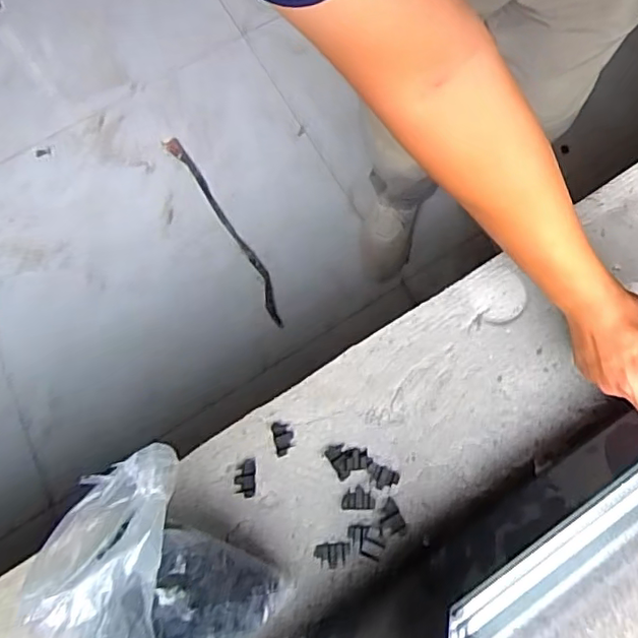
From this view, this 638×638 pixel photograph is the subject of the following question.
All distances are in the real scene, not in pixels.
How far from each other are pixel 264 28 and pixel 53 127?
57.8 centimetres

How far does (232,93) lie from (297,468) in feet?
3.699

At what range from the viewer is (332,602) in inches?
22.99

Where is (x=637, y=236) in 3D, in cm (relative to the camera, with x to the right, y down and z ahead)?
(35.2, -9.0, 57.5)

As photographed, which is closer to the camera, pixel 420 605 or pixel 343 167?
pixel 420 605

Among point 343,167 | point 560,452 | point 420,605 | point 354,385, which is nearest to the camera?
point 420,605

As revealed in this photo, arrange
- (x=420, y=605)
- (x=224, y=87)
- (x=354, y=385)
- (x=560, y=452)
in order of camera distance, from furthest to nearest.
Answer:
1. (x=224, y=87)
2. (x=354, y=385)
3. (x=560, y=452)
4. (x=420, y=605)

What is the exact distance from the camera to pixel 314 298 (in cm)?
127.8

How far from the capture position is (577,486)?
0.501 m

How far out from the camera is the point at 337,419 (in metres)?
0.614

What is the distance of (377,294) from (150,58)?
2.933 feet

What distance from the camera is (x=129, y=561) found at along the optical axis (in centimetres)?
47.0

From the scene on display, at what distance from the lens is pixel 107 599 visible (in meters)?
0.483

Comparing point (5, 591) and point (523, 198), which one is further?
point (5, 591)

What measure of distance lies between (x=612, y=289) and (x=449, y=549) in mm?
265

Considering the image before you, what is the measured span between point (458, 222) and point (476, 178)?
888 millimetres

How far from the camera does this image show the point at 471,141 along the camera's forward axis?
370 mm

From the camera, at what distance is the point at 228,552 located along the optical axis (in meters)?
0.570

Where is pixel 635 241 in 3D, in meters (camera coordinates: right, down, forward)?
(0.349, -0.085, 0.575)

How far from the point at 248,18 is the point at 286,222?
609 mm

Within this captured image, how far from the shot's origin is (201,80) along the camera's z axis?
148.9 centimetres

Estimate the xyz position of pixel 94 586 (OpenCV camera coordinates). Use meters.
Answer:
(-0.144, 0.175, 0.481)

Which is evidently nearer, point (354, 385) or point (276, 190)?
point (354, 385)
